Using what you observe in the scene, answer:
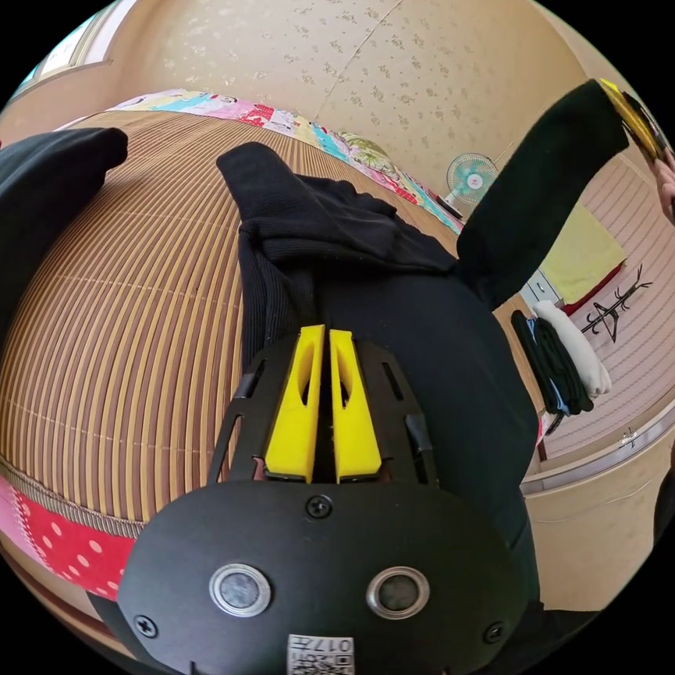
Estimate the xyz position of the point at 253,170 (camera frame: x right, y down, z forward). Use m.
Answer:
(-0.112, -0.227, 0.235)

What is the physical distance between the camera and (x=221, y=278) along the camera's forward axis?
7.74 inches

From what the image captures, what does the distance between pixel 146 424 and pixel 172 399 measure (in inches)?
1.08

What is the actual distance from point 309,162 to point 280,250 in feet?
1.788

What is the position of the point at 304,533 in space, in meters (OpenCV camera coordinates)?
(-0.007, 0.047, 0.040)

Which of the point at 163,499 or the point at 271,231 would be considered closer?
the point at 163,499

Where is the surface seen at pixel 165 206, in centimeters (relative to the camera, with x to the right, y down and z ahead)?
(-22.0, -16.9, 20.0)

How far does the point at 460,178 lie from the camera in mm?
1406

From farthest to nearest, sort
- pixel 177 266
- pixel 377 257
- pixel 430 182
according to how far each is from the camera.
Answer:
pixel 430 182 → pixel 377 257 → pixel 177 266

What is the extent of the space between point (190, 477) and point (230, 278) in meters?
0.181

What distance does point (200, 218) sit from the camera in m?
0.219

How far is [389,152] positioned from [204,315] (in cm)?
211.3

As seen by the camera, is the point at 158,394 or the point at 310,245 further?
the point at 310,245

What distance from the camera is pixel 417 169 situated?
1606mm

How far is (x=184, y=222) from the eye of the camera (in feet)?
0.671

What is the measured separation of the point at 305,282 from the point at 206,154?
0.406m

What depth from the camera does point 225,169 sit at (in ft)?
0.783

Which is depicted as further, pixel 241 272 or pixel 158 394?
pixel 241 272

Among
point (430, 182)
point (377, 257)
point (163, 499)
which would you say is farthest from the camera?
point (430, 182)

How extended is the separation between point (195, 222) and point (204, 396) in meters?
0.211

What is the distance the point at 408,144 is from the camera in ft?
4.598

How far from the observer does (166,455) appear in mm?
106

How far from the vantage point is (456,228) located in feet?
4.123
